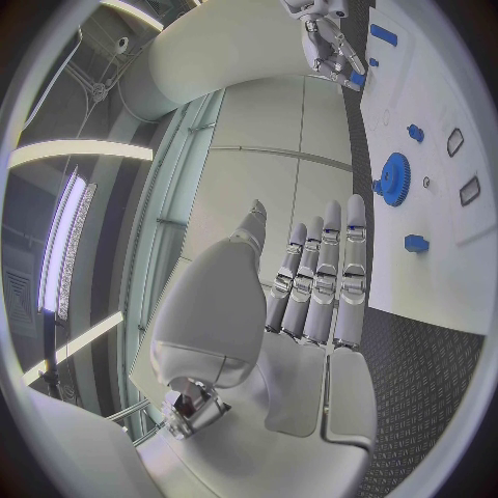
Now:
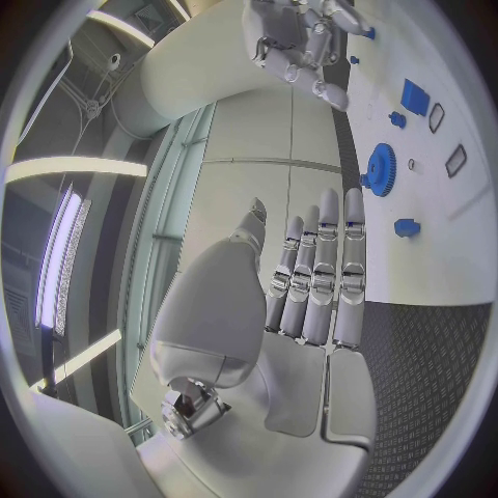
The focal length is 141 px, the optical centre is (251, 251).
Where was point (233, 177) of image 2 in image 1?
[241, 166]
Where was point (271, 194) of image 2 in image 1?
[278, 186]
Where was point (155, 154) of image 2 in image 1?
[161, 138]
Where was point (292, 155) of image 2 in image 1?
[301, 148]
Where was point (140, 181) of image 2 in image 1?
[146, 164]
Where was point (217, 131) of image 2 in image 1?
[225, 118]
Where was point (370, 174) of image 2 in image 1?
[384, 182]
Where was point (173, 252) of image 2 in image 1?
[177, 237]
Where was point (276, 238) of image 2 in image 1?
[279, 233]
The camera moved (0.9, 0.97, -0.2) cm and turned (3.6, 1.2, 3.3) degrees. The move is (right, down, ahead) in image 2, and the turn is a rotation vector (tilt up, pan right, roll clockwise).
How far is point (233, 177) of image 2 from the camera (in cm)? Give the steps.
Same point in image 1: (241, 166)
Lens distortion: too large to triangulate
Estimated depth ≈ 116.3 cm
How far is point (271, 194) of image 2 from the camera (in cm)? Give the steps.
Same point in image 1: (278, 186)
Lens distortion: too large to triangulate
Estimated depth ≈ 107.0 cm
